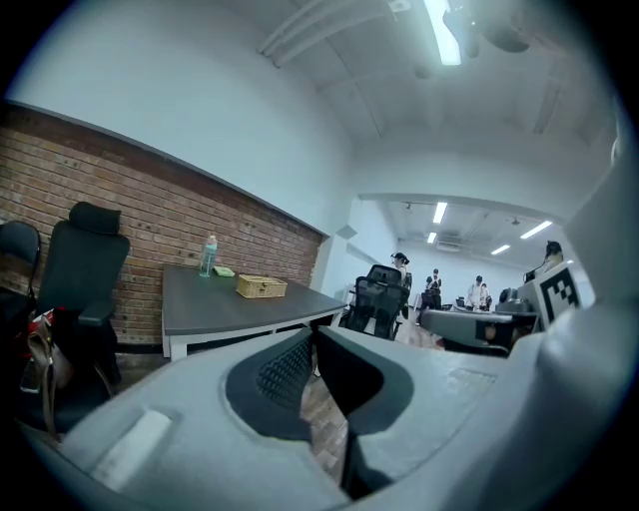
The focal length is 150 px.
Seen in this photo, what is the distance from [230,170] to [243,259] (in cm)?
75.8

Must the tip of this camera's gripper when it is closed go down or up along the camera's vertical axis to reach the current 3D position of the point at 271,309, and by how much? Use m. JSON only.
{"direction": "down", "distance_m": 0.232}

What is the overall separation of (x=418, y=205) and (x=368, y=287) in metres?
3.308

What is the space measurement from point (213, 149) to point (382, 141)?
92.81 inches

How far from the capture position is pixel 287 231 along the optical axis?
163.5 centimetres

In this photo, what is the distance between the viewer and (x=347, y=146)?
6.787ft

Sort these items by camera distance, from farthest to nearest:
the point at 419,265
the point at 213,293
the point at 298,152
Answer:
the point at 419,265 > the point at 298,152 > the point at 213,293

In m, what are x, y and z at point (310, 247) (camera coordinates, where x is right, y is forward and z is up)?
(-0.101, 1.985, 0.088)

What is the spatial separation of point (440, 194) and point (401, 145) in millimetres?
979

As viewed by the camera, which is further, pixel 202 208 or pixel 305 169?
pixel 305 169

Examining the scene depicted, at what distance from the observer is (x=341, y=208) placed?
2064mm

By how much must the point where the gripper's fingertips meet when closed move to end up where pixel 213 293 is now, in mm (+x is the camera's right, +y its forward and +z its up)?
(-537, 552, -151)

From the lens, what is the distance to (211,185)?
3.092ft

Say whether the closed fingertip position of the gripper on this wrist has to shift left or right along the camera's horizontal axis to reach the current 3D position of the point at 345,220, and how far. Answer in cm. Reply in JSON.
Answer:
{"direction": "right", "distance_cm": 37.6}

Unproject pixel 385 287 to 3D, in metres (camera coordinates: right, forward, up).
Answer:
(0.636, 1.316, -0.321)

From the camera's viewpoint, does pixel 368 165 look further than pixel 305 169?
Yes

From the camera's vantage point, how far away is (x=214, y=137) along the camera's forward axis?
75.5cm

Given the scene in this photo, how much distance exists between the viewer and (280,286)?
0.945m

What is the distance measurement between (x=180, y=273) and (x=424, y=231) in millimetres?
6336

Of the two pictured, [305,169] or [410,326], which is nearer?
[305,169]

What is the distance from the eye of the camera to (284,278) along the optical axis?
163.9 cm

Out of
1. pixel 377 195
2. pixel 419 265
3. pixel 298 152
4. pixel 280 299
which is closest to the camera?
pixel 280 299

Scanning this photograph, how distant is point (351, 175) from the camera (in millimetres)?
2168

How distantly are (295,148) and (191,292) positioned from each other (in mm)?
1493

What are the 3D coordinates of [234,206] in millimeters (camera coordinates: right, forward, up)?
(-692, 1127, 395)

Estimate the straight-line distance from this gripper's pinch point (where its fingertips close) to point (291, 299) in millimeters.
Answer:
926

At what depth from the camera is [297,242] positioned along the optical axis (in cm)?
178.6
